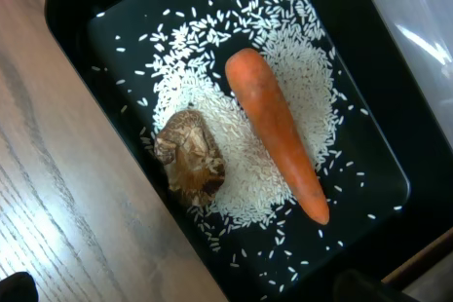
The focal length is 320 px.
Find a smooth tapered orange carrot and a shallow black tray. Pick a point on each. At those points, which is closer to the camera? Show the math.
Smooth tapered orange carrot: at (252, 79), depth ≈ 20.9 cm
Shallow black tray: at (416, 178), depth ≈ 25.1 cm
Compare the depths: 20.9 < 25.1
Closer: smooth tapered orange carrot
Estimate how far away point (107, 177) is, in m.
0.228
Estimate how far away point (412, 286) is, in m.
0.261
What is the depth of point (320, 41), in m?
0.242
